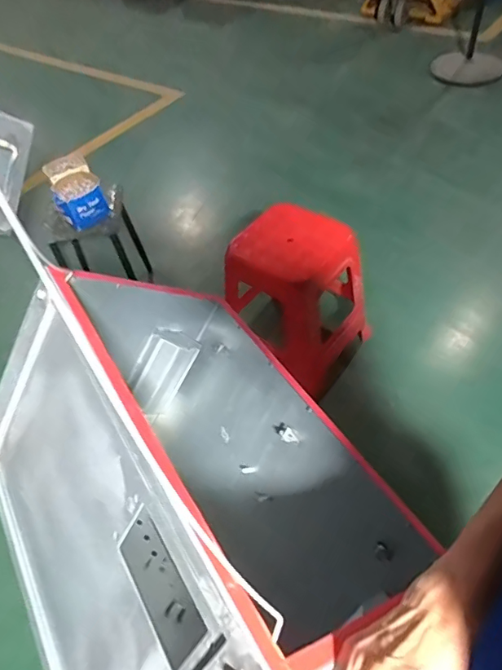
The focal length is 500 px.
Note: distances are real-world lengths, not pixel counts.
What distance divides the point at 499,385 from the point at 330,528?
1.161 m

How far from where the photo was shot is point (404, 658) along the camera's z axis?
1.097 ft

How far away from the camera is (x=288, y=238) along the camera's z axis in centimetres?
142.7

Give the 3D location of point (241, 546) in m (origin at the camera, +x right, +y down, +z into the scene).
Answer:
(-0.014, 0.310, 0.731)

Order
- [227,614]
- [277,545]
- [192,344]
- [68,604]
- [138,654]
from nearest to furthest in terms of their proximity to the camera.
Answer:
[227,614] < [138,654] < [68,604] < [277,545] < [192,344]

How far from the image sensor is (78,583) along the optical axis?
0.518 metres

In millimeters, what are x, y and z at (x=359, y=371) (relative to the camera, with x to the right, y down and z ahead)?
(360, 120, 1651)

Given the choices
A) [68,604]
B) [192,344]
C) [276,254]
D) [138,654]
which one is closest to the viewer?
[138,654]

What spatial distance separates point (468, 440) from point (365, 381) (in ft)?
1.154

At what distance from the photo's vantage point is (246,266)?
1431 mm

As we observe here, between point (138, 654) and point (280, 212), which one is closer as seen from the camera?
point (138, 654)

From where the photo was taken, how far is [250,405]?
2.571 ft

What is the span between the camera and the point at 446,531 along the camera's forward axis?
131.7 centimetres

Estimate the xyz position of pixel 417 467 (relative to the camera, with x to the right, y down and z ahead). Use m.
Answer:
(0.482, 0.383, 1.442)

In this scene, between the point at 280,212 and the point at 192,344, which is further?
the point at 280,212

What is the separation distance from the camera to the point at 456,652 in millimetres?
341

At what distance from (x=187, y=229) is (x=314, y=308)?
1106 millimetres

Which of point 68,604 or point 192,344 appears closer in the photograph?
point 68,604

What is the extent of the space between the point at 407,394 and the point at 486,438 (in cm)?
26.2

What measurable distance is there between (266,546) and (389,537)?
0.188 metres

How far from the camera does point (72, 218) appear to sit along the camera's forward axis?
5.261 ft

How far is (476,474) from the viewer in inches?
56.68

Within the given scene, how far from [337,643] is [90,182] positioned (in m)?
1.565
